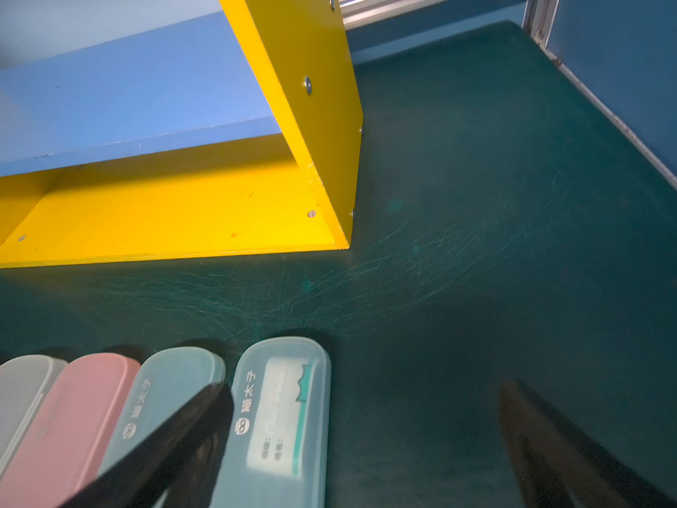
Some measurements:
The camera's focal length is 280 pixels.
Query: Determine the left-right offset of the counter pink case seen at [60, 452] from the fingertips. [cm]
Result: For the counter pink case seen at [60, 452]: 23.8 centimetres to the left.
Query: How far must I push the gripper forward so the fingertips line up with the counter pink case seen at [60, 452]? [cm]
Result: 6.5 centimetres or so.
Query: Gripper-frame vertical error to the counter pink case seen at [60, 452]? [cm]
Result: The up/down move of the end effector in its own frame that lines it up with the counter pink case seen at [60, 452] is 15.1 centimetres down.
